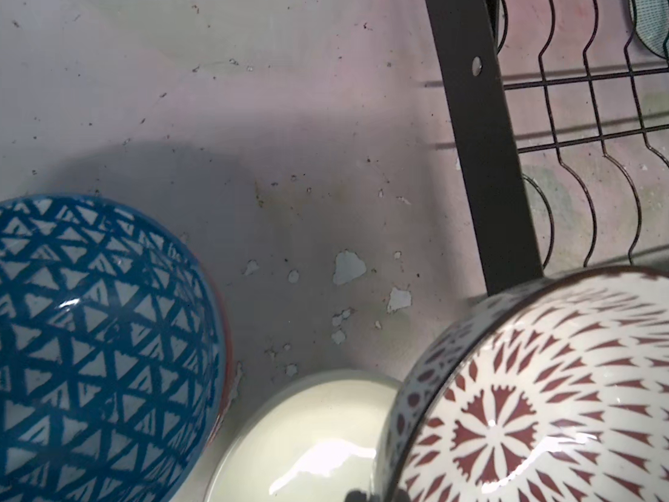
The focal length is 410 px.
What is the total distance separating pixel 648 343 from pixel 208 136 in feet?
0.72

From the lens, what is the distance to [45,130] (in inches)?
8.80

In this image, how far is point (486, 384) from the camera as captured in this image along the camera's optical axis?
0.413 ft

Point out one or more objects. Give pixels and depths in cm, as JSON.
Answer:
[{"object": "blue-and-white bowl", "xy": [21, 386], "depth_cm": 18.3}]

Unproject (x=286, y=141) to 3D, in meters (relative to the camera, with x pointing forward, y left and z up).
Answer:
(0.241, 0.026, 0.058)

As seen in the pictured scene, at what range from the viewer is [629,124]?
27.0 centimetres

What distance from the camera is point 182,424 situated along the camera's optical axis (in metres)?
0.17

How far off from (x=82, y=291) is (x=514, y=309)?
0.18 meters

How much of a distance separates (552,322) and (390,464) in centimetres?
7.0

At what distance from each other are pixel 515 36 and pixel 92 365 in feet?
0.99

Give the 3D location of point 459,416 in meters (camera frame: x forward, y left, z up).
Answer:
(0.125, -0.040, -0.050)

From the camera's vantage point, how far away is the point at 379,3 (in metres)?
0.26

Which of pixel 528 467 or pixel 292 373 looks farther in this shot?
pixel 292 373

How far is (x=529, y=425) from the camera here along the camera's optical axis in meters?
0.13

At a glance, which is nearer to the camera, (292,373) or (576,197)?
(292,373)

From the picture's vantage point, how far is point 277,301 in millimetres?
229

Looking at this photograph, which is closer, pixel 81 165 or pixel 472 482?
pixel 472 482

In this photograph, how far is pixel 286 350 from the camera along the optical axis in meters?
0.23
